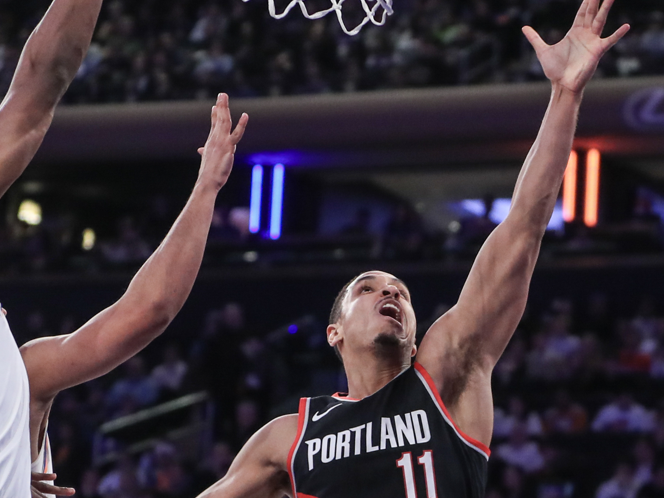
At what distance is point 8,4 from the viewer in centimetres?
2551

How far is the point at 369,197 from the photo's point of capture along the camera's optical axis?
2595 cm

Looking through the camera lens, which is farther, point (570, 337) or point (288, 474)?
point (570, 337)

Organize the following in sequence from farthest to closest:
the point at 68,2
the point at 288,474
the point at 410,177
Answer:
the point at 410,177
the point at 288,474
the point at 68,2

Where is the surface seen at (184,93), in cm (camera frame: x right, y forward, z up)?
(-173, 2312, 181)

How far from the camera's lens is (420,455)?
5.52 metres

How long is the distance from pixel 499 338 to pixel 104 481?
1442cm

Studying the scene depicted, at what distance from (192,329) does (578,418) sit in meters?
6.01

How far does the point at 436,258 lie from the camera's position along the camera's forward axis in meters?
23.1

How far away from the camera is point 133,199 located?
26.4m

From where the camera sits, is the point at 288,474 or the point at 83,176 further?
the point at 83,176

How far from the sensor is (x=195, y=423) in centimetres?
2179

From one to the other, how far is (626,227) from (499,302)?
17440 millimetres

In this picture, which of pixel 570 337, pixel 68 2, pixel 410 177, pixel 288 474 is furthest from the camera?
pixel 410 177

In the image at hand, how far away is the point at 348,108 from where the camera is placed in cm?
2265

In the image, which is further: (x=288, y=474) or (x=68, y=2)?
(x=288, y=474)

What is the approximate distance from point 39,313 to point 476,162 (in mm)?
5853

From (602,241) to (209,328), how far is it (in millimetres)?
4668

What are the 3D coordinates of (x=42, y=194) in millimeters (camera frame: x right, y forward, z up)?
(-3963, 26886, 745)

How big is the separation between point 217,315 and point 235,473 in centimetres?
1707

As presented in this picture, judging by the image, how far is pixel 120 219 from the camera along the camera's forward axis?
26160 mm

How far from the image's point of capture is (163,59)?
23364 millimetres

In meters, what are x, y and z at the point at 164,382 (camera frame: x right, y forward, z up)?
(-1.88, 21.91, -1.50)
